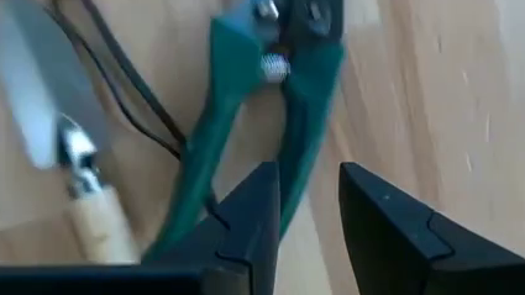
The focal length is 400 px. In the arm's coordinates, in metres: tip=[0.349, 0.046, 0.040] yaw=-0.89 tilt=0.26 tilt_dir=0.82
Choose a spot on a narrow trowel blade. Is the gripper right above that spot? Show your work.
Narrow trowel blade: pixel (41, 95)
Spot straight below the gripper: (311, 150)
Offset right in the image ≈ -0.102 m
Offset up in the image ≈ 0.018 m
Image right, in the arm's axes = (cos(yaw), sin(yaw)) = (cos(-0.89), sin(-0.89)) = (0.629, -0.777)
Image up, in the arm's axes = (-sin(yaw), cos(yaw)) = (0.777, 0.629)
Move = offset right × image right + offset up × image up = -0.102 × (0.629, -0.777) + 0.018 × (0.777, 0.629) = (-0.050, 0.091) m
Goal = tip + move = (0.349, 0.046) + (-0.050, 0.091) = (0.299, 0.137) m
Length of the move = √((-0.050)² + 0.091²) = 0.104 m
Lined up (within 0.02 m)? 0.104 ≥ 0.02, so no
